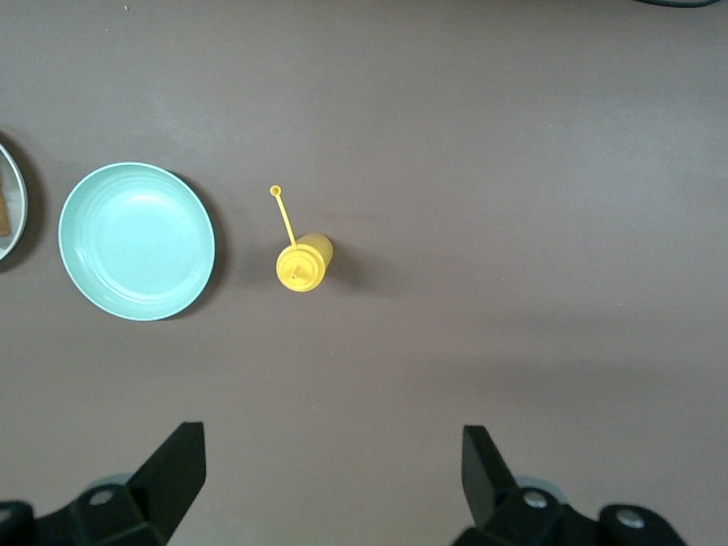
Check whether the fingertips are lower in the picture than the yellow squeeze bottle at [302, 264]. Yes.
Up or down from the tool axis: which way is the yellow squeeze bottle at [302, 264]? Up.
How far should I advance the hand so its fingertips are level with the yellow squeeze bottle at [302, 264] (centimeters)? 26.8 centimeters.
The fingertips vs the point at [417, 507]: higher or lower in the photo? Higher.
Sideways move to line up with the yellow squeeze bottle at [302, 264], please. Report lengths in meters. Left: 0.049 meters.
